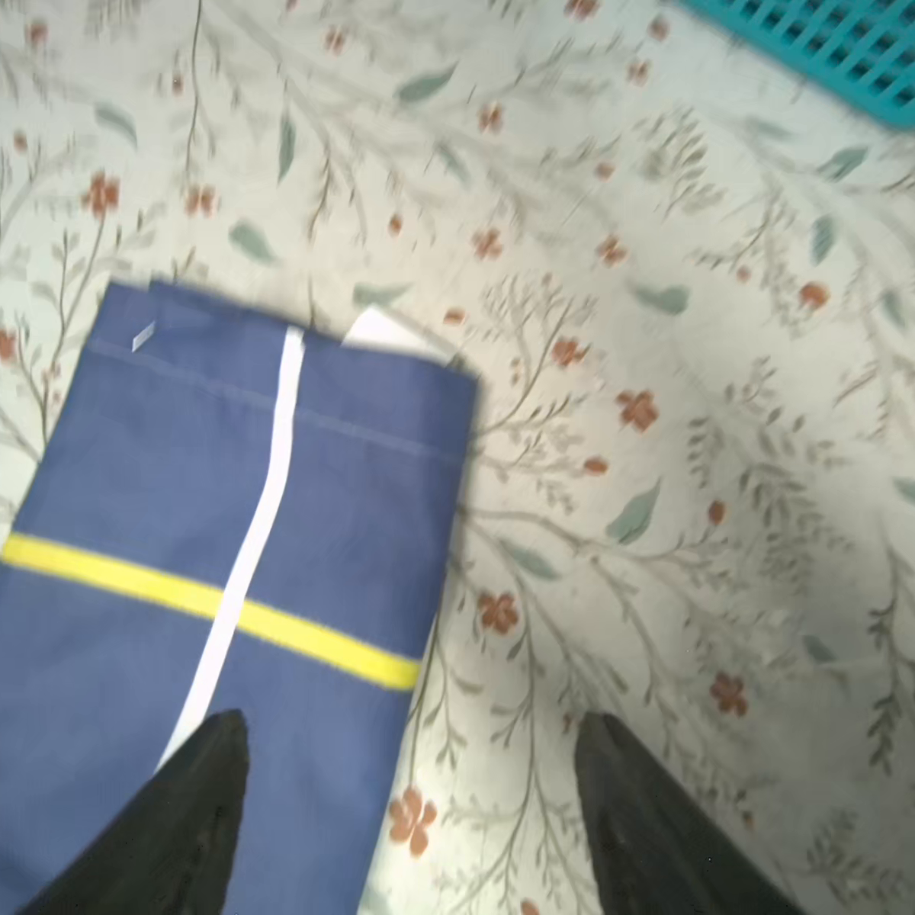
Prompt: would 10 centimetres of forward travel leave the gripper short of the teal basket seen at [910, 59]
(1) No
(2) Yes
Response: 2

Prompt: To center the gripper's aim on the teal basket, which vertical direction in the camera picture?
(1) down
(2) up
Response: 2

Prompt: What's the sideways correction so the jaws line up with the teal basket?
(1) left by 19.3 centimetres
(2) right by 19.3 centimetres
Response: 2

